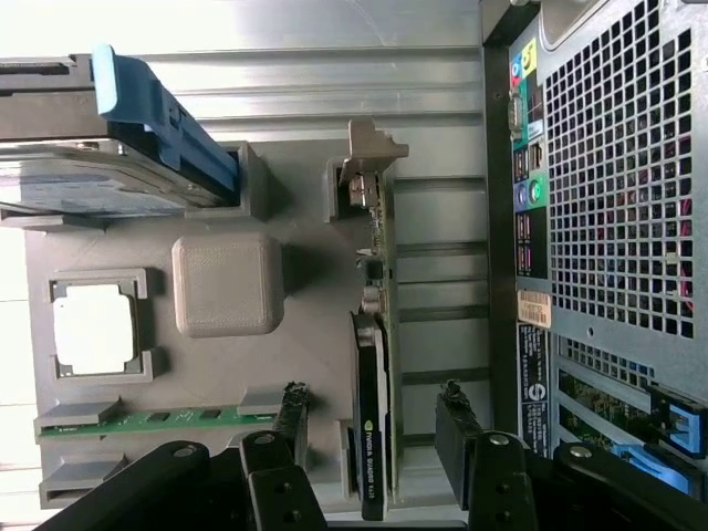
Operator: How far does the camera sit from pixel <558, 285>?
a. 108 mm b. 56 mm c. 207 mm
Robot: c
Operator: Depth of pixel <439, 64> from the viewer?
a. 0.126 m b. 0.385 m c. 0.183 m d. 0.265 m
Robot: d
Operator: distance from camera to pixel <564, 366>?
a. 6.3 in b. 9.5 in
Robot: b
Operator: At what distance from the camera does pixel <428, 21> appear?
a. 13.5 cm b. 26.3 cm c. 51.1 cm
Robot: b
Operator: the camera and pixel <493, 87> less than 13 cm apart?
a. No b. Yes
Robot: a
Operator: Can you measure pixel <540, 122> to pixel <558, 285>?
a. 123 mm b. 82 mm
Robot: b
